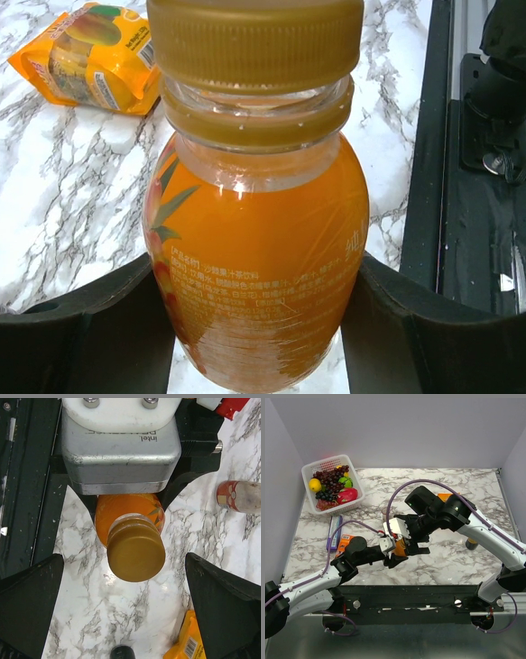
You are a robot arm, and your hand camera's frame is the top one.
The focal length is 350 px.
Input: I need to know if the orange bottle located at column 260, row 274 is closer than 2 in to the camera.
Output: Nope
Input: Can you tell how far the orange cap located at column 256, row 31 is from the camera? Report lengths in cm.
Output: Around 5.1 cm
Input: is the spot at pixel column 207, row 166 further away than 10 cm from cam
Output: Nope
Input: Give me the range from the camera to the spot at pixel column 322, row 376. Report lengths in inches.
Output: Around 10.5 in
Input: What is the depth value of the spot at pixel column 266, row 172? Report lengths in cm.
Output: Around 6.9 cm
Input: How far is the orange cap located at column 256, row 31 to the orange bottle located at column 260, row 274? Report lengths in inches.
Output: Around 1.8 in
